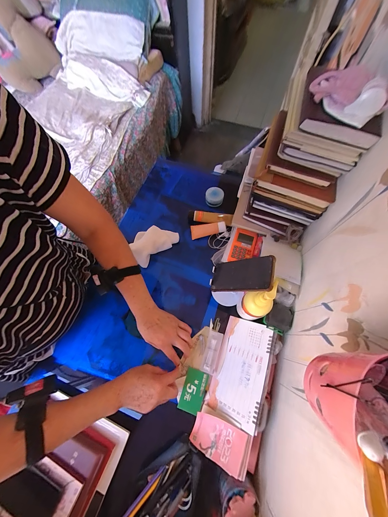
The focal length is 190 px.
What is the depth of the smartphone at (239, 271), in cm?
42.8
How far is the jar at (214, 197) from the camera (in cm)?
69.4
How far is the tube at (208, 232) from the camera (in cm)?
64.7
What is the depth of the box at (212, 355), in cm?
50.3
